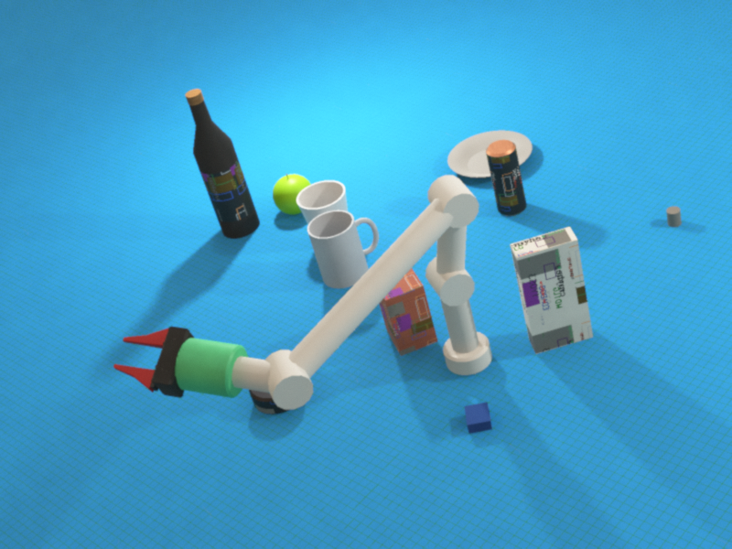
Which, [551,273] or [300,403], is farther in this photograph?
[551,273]

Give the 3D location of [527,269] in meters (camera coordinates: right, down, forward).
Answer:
(0.237, -0.007, 1.756)

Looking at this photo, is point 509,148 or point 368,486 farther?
point 509,148

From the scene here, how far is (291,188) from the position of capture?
2.29 metres

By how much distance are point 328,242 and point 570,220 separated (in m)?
0.43

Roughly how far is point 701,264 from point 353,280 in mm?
587

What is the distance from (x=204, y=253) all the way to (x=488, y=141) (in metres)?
0.60

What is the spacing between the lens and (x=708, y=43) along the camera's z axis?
2491mm

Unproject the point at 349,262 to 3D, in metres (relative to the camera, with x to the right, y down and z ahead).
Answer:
(-0.029, -0.021, 2.077)

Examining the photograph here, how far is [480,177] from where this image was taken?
2.25 metres

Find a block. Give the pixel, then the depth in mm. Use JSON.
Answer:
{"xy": [478, 417], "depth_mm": 1744}

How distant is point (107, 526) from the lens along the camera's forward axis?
5.803 feet

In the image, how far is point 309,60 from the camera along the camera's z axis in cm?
287.0

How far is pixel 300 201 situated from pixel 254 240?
15.3 cm

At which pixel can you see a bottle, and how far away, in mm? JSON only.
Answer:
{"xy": [221, 173], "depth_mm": 2229}

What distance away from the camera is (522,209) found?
2.15 metres

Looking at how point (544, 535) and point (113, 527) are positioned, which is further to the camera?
point (113, 527)

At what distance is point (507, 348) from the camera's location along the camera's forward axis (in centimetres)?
187.7

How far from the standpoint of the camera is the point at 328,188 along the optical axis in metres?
2.22
